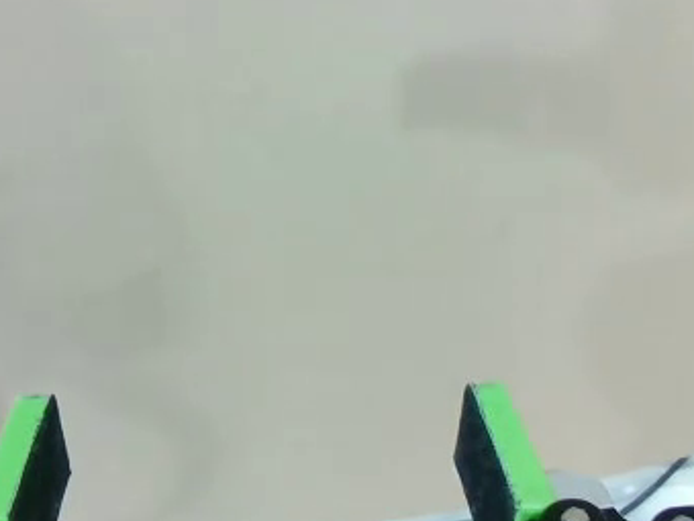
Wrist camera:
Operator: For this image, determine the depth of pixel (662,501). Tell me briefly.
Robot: I'd say 19.4 inches.
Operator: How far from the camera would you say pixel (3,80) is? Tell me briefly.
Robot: About 14.1 inches.
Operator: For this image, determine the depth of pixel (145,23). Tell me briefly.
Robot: About 12.9 inches.
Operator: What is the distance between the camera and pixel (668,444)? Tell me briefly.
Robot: It's roughly 14.0 inches from the lens.
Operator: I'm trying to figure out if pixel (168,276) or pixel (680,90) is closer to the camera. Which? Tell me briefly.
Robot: Pixel (680,90) is nearer.
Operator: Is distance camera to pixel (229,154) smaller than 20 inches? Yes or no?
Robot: Yes
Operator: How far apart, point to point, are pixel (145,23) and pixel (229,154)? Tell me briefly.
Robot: Roughly 2.9 inches.
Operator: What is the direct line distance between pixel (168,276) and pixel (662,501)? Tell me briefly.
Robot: 15.1 inches or so.
